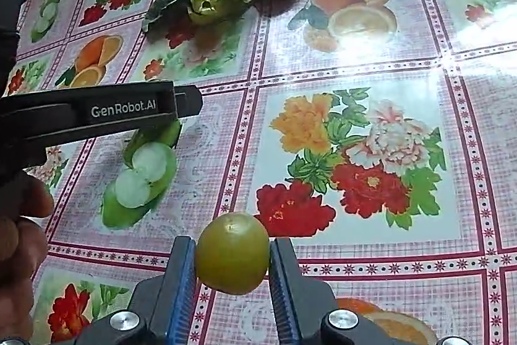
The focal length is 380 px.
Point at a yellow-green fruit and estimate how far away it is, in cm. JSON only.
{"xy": [231, 249], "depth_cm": 11.5}
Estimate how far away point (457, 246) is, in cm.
13.2
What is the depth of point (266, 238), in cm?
12.2
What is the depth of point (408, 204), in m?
0.154
